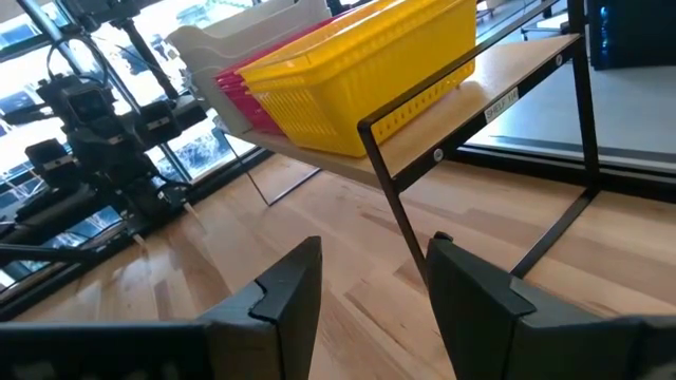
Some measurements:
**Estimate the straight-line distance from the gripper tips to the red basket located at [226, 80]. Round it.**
About 11 inches.

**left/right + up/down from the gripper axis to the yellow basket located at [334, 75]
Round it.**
1 inch left, then 2 inches up.

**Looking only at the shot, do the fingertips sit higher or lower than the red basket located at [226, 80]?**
In the shot, the fingertips appear lower than the red basket located at [226, 80].

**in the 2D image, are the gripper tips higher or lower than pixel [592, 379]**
In the 2D image, the gripper tips appear higher than pixel [592, 379].

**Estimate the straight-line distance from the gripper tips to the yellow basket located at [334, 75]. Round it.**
About 5 inches.

